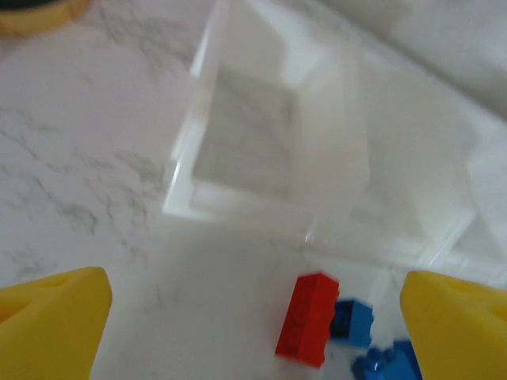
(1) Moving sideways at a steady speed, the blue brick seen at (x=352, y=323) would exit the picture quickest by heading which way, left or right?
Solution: right
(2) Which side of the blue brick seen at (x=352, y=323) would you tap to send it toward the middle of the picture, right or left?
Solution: right
